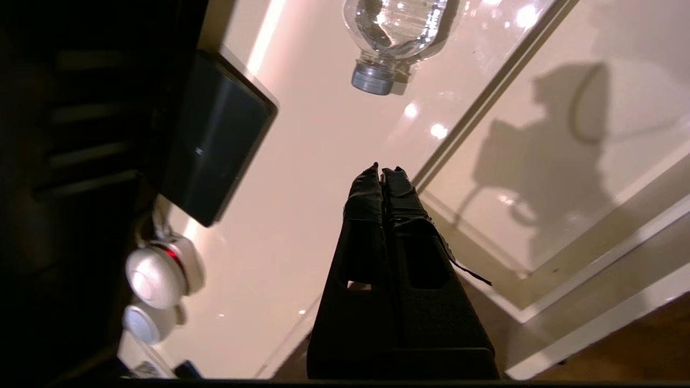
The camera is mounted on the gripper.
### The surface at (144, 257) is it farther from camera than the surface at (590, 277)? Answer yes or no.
Yes.

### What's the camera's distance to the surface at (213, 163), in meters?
About 0.422 metres.

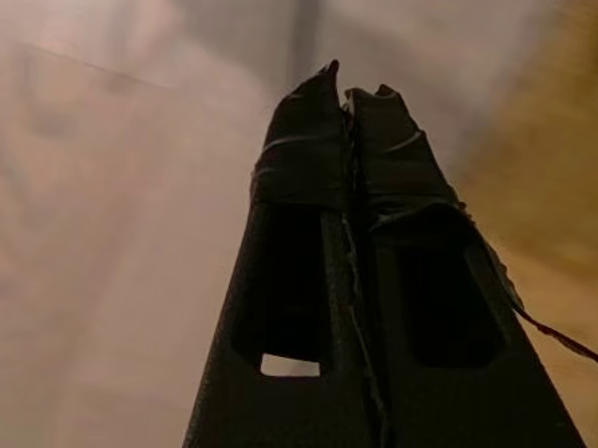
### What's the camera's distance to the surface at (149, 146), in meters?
About 0.671 metres.

